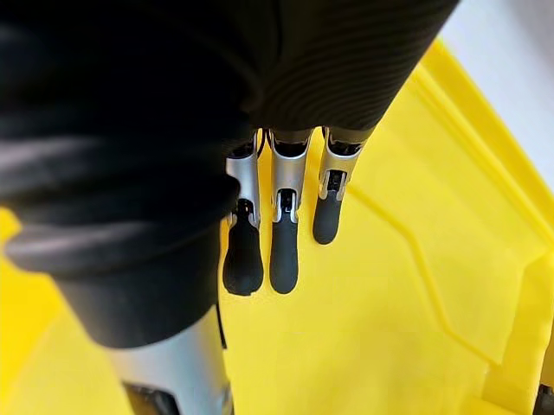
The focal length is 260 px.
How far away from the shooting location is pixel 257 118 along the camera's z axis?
0.251ft

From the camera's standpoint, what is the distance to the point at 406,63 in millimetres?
62

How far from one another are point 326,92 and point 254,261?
92 millimetres

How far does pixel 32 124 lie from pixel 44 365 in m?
0.118

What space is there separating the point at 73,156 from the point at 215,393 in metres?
0.070

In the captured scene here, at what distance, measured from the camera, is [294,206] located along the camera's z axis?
14.4 centimetres

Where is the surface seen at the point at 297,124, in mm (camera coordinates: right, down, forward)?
(9, -30, 81)

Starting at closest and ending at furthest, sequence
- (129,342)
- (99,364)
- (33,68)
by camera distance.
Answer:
1. (33,68)
2. (129,342)
3. (99,364)

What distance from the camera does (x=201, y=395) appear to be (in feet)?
0.229

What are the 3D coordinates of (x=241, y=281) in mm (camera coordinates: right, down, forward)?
(-14, 32, 135)

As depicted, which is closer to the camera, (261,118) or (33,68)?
(33,68)

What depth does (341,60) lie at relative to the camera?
0.192ft

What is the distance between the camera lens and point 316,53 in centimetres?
5.6

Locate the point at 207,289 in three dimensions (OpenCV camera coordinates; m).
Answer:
(-0.016, 0.018, 0.065)

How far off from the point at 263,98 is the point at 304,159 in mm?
64

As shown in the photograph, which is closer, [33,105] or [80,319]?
[33,105]

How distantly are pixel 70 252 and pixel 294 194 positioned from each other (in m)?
0.106

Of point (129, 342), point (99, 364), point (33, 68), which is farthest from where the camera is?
point (99, 364)

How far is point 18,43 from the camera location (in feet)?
0.114

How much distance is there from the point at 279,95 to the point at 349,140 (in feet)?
0.157

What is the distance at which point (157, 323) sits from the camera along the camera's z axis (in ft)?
0.197

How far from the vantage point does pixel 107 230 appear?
0.052 meters

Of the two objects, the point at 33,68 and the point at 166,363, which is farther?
the point at 166,363
